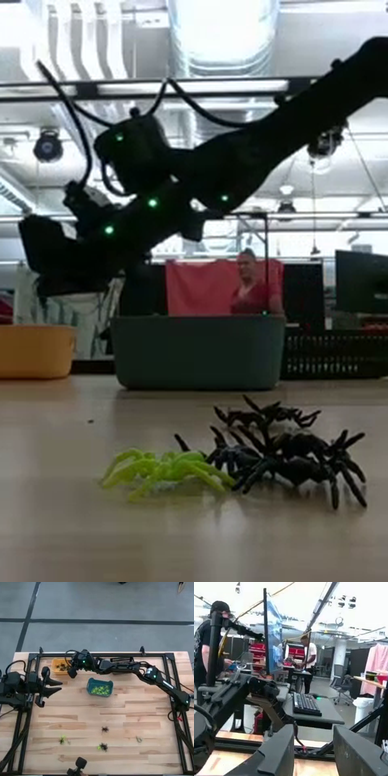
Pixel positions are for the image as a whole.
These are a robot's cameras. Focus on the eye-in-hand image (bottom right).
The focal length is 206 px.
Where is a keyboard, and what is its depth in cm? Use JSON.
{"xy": [309, 704], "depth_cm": 122.9}
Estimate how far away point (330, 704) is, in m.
1.39
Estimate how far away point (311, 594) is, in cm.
461.9
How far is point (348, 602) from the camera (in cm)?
485.1
